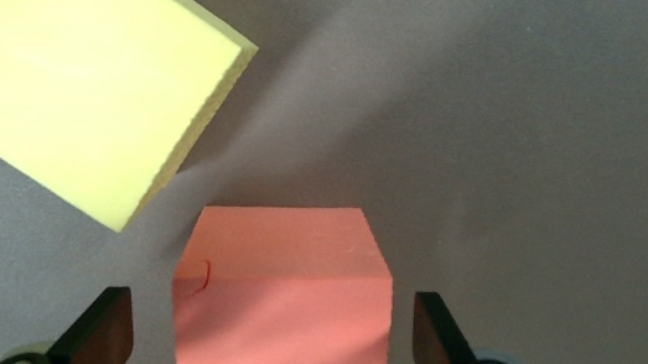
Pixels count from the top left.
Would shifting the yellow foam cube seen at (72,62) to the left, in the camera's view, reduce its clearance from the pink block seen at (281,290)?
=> No
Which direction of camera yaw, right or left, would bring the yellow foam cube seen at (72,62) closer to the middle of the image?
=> Left
